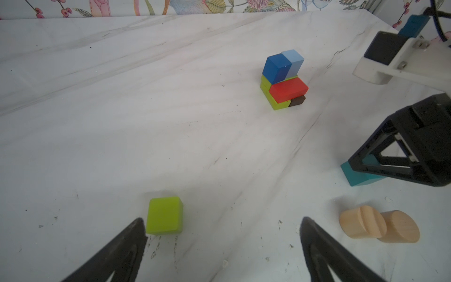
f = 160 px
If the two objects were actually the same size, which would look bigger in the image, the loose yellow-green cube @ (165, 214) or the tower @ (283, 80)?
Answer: the loose yellow-green cube
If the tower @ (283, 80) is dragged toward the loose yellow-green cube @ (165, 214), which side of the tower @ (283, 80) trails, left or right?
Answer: right
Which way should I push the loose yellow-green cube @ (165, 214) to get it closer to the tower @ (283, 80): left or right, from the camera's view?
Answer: right
